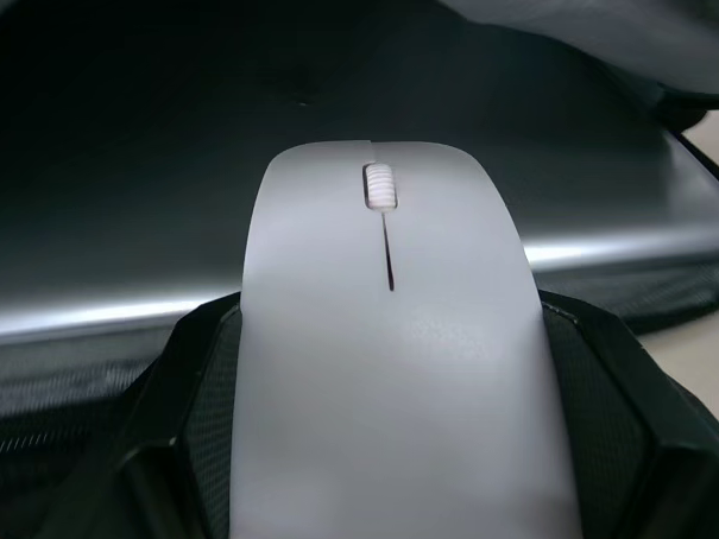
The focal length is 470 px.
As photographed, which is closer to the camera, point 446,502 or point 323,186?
point 446,502

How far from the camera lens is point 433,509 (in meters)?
0.070

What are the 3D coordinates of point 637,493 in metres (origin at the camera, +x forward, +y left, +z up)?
(0.059, -0.035, -0.028)

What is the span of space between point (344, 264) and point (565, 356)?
41 mm

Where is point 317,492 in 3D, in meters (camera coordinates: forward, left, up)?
(0.071, 0.006, -0.034)

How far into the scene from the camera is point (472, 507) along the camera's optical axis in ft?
0.230

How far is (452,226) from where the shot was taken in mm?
93

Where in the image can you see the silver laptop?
[127,216]

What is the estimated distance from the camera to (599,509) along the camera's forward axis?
6.6 centimetres

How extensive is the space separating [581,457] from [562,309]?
2.4cm

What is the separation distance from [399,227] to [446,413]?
0.120 ft

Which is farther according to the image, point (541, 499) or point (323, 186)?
point (323, 186)

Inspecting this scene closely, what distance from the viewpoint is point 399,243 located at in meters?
0.090

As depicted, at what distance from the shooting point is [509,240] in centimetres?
9.3

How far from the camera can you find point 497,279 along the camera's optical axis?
0.087m

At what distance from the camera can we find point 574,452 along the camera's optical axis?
0.072 meters

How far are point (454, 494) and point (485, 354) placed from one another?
2.2 cm

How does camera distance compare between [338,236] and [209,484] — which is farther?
[338,236]

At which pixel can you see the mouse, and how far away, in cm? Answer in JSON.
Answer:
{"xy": [389, 371], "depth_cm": 7.7}
